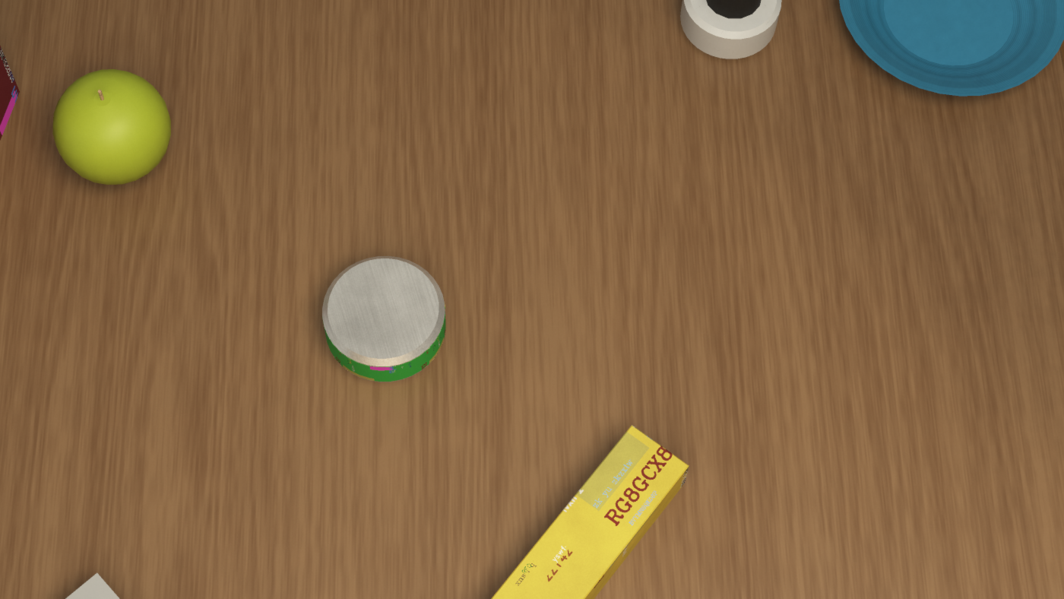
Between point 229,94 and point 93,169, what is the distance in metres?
0.133

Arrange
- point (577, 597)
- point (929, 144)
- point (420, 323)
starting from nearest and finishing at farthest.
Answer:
point (577, 597)
point (420, 323)
point (929, 144)

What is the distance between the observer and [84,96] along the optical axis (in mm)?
1314

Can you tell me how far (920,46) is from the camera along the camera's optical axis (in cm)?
143.3

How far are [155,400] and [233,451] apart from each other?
6.8cm

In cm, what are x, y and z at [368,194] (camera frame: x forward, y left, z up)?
(137.1, 12.0, 7.7)

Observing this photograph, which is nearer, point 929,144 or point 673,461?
point 673,461

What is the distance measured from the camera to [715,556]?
1.256 meters

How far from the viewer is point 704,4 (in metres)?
1.408

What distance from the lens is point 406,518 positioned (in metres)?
1.263

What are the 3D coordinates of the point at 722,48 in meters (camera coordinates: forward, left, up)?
(1.412, -0.144, 0.190)

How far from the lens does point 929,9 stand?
4.750ft

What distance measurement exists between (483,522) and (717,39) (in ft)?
1.350

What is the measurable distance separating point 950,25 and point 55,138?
678 millimetres

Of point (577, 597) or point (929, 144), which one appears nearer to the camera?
point (577, 597)

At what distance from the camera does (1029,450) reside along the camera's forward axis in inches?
50.95

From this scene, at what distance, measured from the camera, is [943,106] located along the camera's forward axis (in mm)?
1415

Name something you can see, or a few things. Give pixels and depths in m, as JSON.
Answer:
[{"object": "can", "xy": [384, 318], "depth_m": 1.289}]
